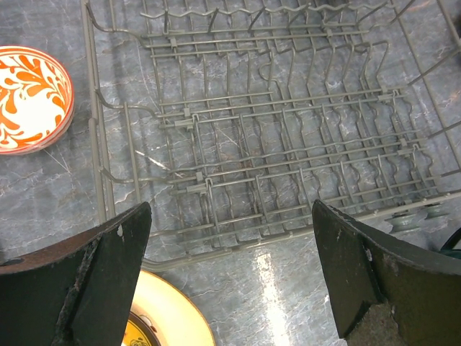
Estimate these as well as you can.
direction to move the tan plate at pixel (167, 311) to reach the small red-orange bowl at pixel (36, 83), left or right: left
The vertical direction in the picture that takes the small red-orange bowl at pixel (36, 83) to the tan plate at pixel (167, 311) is down.
